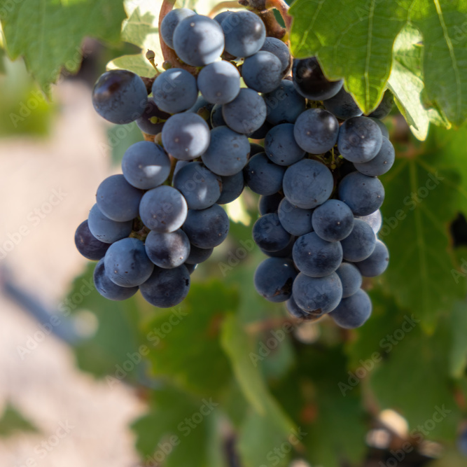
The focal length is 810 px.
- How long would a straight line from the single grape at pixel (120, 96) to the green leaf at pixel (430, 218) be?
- About 14.9 cm
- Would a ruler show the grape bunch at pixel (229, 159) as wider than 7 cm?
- Yes
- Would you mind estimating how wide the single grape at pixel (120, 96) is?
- About 1.5 cm
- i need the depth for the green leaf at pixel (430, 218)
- About 33.0 cm
